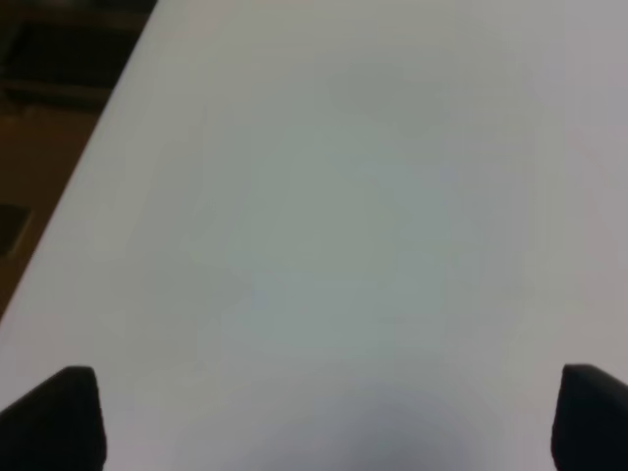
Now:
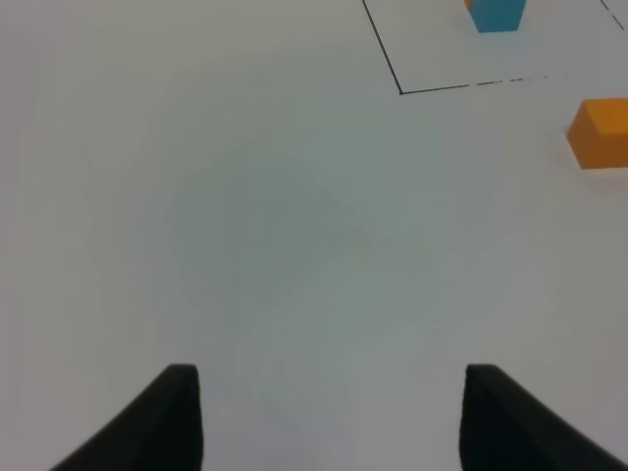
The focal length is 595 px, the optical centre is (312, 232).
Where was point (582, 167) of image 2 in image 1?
out of view
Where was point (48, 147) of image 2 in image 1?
[289, 129]
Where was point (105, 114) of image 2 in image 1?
[347, 101]
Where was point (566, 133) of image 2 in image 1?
out of view
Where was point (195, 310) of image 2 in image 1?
[405, 356]
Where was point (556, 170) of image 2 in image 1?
out of view
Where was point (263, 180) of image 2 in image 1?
[496, 221]
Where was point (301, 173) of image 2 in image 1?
[539, 223]
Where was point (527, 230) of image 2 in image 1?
out of view
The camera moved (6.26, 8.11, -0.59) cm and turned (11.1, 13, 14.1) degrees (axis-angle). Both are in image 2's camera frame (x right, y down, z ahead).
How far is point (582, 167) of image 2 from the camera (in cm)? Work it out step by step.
Same point in image 1: out of view, so can't triangulate
Depth by eye ≈ 38.6 cm
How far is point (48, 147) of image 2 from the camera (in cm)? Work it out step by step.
Same point in image 1: (289, 129)
Lens distortion: small
Without the rotation = (289, 129) rotated by (-11.1, -13, -14.1) degrees = (141, 269)
Parallax in y = 269 - 147 = 122 px
Pixels from centre = 269 - 232 = 37 px
Depth = (focal length · move down - pixels from centre · move ahead) / parallax = (595 · 8.11 - 37 · (-0.59)) / 122 = (4825.45 - (-21.83)) / 122 = 4847.28 / 122 = 39.7 cm
